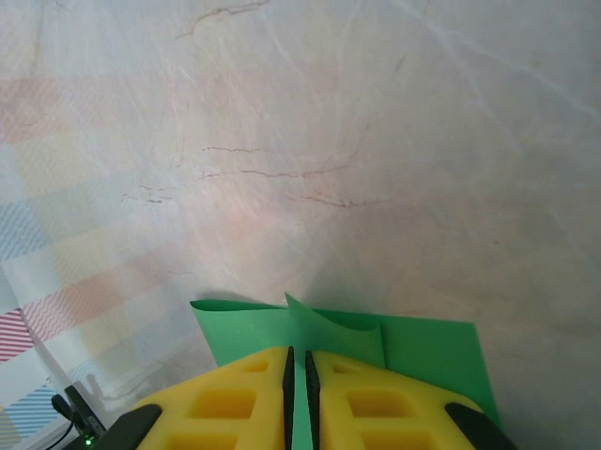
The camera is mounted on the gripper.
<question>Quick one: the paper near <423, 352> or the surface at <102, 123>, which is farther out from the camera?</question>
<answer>The surface at <102, 123> is deeper.</answer>
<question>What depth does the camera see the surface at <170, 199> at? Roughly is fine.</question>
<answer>113 mm from the camera.</answer>
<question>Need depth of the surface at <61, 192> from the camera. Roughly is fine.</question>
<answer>Roughly 188 mm from the viewpoint.</answer>
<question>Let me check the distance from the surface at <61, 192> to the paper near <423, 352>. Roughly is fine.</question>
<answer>It's about 192 mm.</answer>
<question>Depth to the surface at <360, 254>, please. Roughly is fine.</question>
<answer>It's 70 mm away.</answer>
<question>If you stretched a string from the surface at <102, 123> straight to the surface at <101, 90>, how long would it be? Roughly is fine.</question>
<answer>That's roughly 13 mm.</answer>
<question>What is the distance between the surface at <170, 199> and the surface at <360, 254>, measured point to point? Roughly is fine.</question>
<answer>About 67 mm.</answer>
